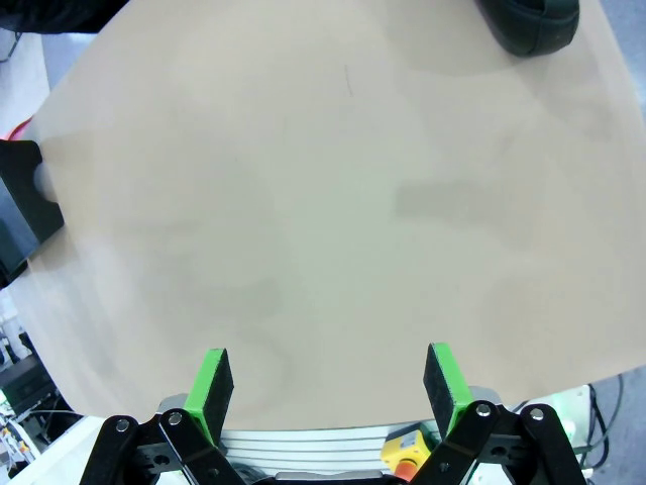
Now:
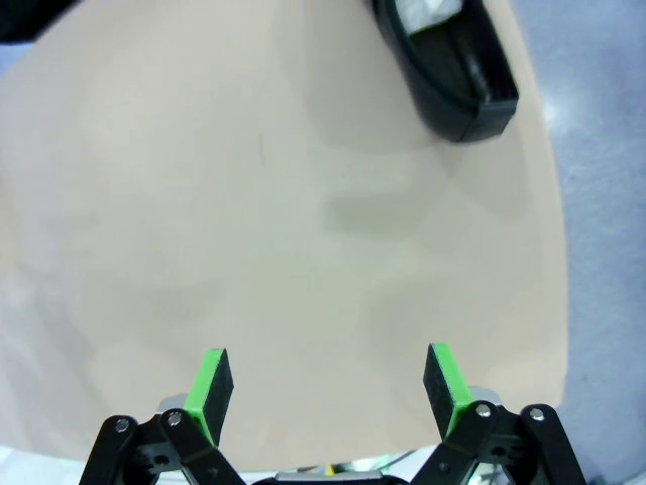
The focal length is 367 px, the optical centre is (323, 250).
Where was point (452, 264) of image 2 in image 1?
[545, 184]
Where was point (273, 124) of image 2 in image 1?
[356, 53]
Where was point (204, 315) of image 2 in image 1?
[294, 250]
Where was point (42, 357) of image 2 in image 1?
[127, 312]
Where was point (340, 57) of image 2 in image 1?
out of view
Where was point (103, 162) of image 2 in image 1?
[193, 106]
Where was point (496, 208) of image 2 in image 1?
[582, 125]
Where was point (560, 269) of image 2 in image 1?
out of view
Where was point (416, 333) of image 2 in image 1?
[512, 263]
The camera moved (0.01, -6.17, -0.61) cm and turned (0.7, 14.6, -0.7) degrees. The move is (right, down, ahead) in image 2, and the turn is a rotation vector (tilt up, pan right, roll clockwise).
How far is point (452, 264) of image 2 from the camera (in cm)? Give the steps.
Same point in image 1: (545, 184)
Lens distortion: too large to triangulate
Depth ≈ 30.8 cm
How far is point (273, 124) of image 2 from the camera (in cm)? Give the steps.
Same point in image 1: (356, 53)
Lens distortion: too large to triangulate
Depth ≈ 28.7 cm
